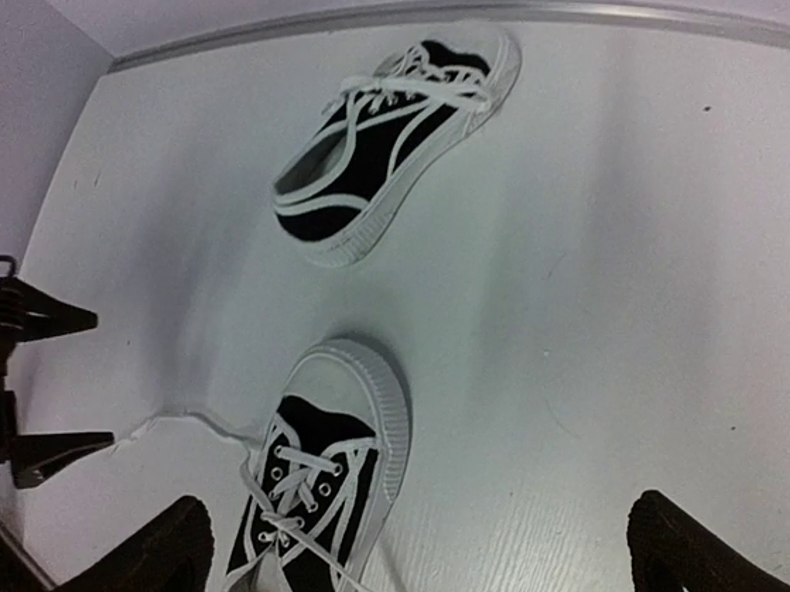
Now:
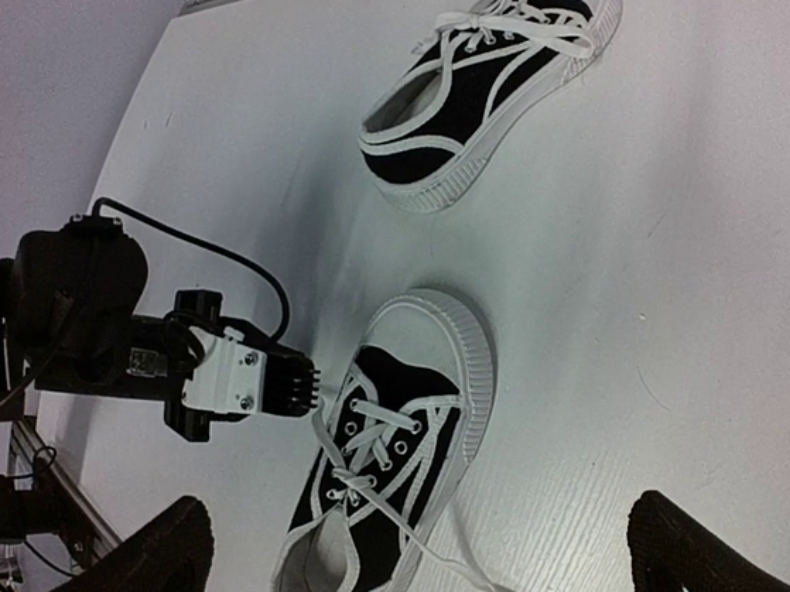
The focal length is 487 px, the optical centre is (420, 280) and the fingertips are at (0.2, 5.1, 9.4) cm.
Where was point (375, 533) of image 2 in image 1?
[307, 572]
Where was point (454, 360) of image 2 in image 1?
[368, 405]
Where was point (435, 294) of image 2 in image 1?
[348, 343]
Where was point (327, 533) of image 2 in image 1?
[263, 574]
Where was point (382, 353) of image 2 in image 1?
[301, 402]
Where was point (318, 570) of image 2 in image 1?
out of view
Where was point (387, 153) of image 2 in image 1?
[298, 213]
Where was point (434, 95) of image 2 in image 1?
[340, 155]
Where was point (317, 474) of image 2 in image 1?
[248, 518]
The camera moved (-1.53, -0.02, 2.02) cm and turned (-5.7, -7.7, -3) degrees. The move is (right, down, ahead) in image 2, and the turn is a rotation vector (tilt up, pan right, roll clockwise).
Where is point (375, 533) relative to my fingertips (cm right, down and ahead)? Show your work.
In image 1: (307, 572)
Lens distortion: too large to triangulate
Estimated depth ≈ 26.4 cm
Right of the camera ≈ -2.7 cm
Down from the camera ≈ 15.1 cm
From the fingertips = (right, down, depth) - fingertips = (-2.7, 15.1, 26.4) - (0.2, 5.1, 9.4) = (-2.9, 10.0, 17.0) cm
Between the fingers? no
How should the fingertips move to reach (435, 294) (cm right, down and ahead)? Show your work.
In image 1: (348, 343)
Lens distortion: small
Without the rotation = (348, 343) rotated by (5.7, 7.7, 3) degrees = (412, 292)
Shift in x = 412 - 435 = -23 px
Pixels from centre = 412 - 420 = -8 px
Depth = (focal length · move right - pixels from centre · move ahead) / shift = (487 · (-1.53) - (-8) · 2.02) / (-23) = (-745.11 - (-16.16)) / (-23) = -728.95 / (-23) = 31.7 cm
Right of the camera = (x - centre x) · depth / focal length = (435 - 420) · 31.7 / 487 = 1.0 cm
Down from the camera = (y - centre y) · depth / focal length = (294 - 280) · 31.7 / 487 = 0.9 cm
From the fingertips = (right, down, depth) - fingertips = (1.0, 0.9, 31.7) - (0.2, 5.1, 9.4) = (0.8, -4.2, 22.3) cm
Between the fingers? no
